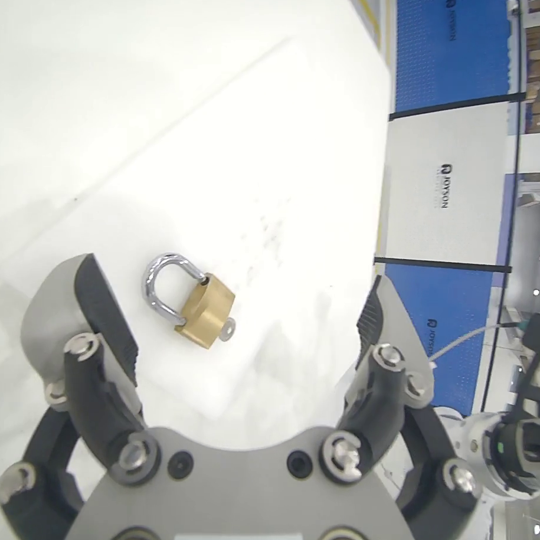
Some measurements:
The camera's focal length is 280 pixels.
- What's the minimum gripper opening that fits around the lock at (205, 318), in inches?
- The real width of the lock at (205, 318) is roughly 1.7 in.
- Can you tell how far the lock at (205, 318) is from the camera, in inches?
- The lock at (205, 318) lies at roughly 7.2 in from the camera.
